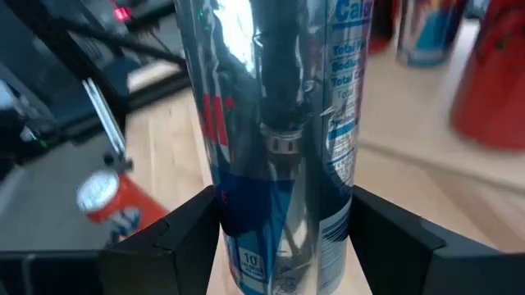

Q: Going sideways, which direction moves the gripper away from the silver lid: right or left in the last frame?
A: Right
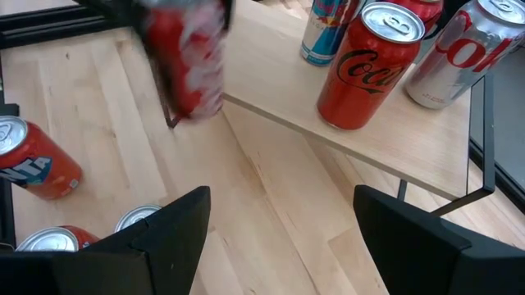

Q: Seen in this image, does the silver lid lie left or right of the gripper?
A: Left
